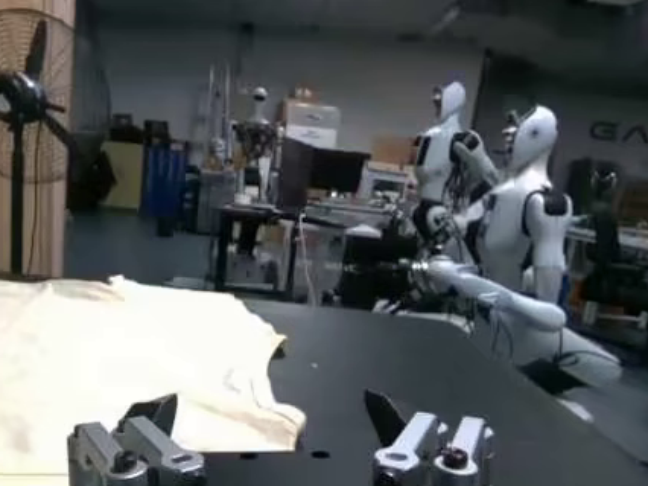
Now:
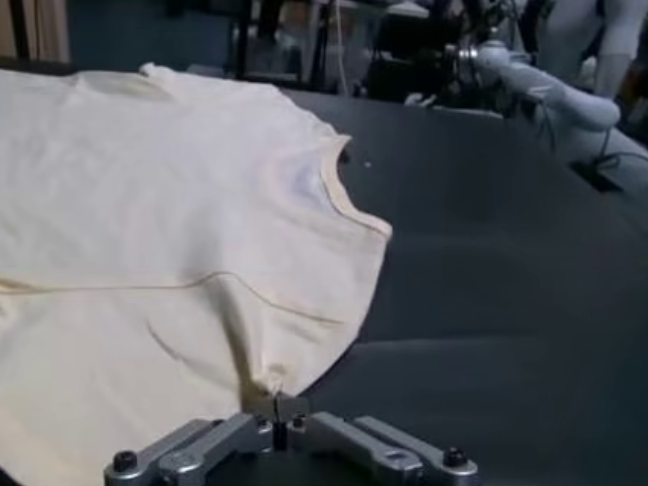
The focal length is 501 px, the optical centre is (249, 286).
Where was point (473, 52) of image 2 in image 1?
[424, 265]
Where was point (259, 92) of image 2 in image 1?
[213, 298]
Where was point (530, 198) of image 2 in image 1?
[466, 389]
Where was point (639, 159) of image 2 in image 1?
[595, 356]
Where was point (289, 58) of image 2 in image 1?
[266, 271]
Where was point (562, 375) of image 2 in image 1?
out of view
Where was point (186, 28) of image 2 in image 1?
[174, 246]
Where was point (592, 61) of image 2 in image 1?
[530, 272]
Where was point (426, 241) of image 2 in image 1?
[360, 432]
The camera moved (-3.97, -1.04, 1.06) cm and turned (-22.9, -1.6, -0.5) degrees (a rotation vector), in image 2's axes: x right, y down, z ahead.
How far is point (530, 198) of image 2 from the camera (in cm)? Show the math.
Match in image 1: (466, 389)
Lens distortion: small
Without the rotation = (466, 389) rotated by (22.9, 1.6, 0.5) degrees = (482, 188)
Disparity in x = 482 − 530 = -48 px
Pixels from centre = 482 − 249 = 233 px
Depth = (focal length × move right − pixels from centre × move ahead) ÷ disparity = (501 × (-3.97) − 233 × 1.06) ÷ (-48) = (-1988.97 − 246.98) ÷ (-48) = -2235.95 ÷ (-48) = 46.6 cm
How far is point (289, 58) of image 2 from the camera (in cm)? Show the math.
Match in image 1: (266, 271)
Lens distortion: small
Without the rotation = (266, 271) rotated by (22.9, 1.6, 0.5) degrees = (284, 57)
Disparity in x = 284 − 289 = -5 px, too small to triangulate
Estimated depth ≈ 381.0 cm
